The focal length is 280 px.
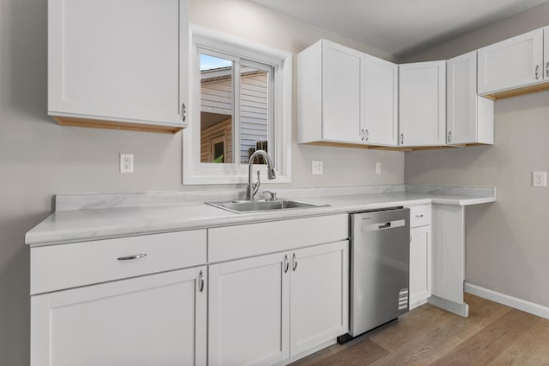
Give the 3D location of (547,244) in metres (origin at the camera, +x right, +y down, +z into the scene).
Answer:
(2.13, 0.48, 2.22)

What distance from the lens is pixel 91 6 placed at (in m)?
1.33

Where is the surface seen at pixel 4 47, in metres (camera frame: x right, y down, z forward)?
(-1.34, -0.68, 1.42)

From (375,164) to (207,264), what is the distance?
2.23 meters

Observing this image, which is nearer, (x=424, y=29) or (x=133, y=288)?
(x=133, y=288)

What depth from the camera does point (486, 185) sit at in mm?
2565

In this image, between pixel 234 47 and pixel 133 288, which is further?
pixel 234 47

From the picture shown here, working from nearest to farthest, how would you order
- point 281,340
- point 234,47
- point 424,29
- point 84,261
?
point 84,261 → point 281,340 → point 234,47 → point 424,29

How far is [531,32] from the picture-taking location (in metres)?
2.08

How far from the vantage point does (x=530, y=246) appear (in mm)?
2319

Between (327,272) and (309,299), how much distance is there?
20 centimetres

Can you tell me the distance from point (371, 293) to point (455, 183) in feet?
5.32

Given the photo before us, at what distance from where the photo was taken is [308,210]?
163 cm

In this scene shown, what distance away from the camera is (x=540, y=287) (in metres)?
2.26

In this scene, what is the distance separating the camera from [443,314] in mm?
2260

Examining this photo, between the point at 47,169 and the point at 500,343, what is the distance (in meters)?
2.96

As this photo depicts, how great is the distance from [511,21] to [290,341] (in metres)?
3.02

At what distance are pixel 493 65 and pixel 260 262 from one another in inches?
95.4

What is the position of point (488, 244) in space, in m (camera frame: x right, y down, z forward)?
(1.94, 0.56, 2.58)

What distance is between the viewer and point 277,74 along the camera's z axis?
2.41m

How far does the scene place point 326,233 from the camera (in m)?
1.71

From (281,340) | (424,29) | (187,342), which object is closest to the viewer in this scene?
(187,342)

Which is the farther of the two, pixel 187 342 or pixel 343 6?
pixel 343 6
